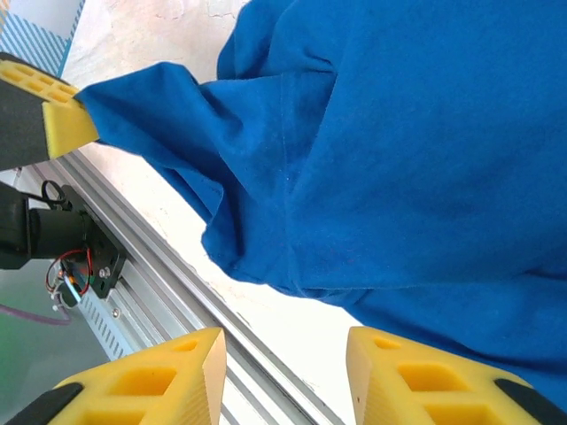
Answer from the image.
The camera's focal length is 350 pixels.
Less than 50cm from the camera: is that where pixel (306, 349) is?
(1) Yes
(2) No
(1) Yes
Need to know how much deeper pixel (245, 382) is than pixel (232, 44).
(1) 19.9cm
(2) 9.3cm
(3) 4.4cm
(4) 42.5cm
(3) 4.4cm
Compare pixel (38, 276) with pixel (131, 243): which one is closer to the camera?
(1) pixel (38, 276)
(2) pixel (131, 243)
(2) pixel (131, 243)
